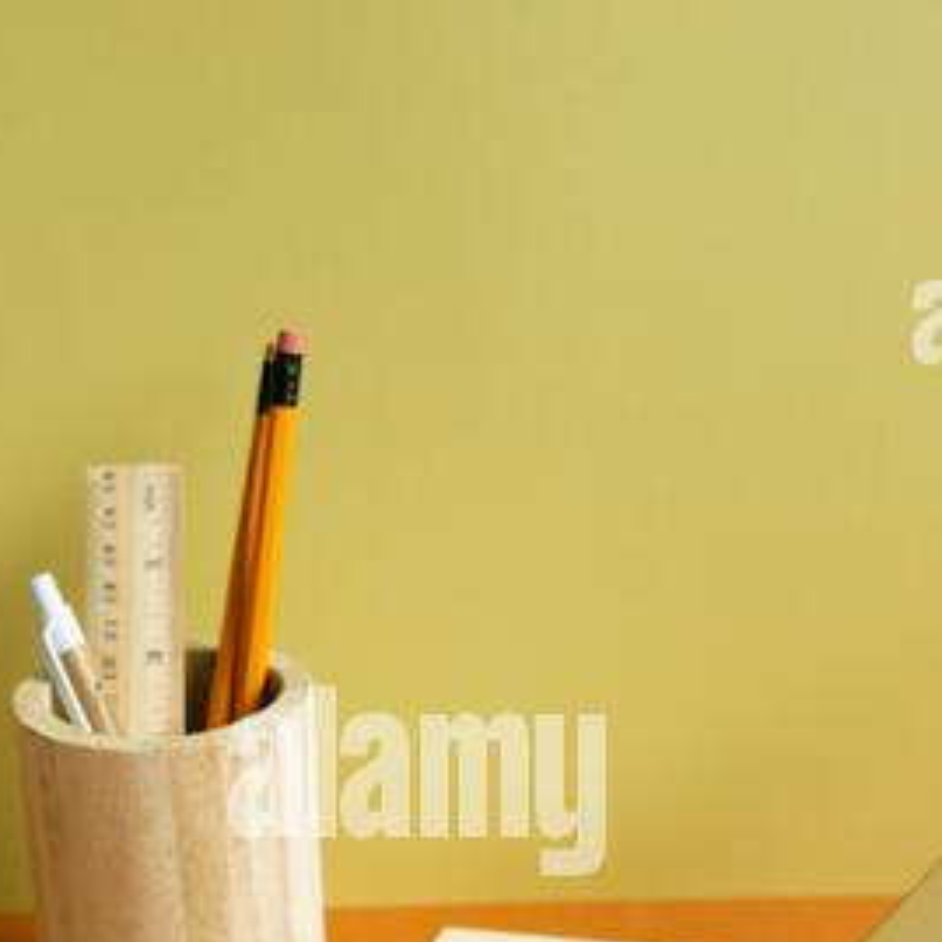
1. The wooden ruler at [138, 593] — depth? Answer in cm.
around 80.4 centimetres
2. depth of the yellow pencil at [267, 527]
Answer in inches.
around 30.7 inches
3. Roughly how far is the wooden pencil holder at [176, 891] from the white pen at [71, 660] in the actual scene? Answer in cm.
around 6.8 centimetres
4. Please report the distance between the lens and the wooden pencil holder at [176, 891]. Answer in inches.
around 30.5 inches
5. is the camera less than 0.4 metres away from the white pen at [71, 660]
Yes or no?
no
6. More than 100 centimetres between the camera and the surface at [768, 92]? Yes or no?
no
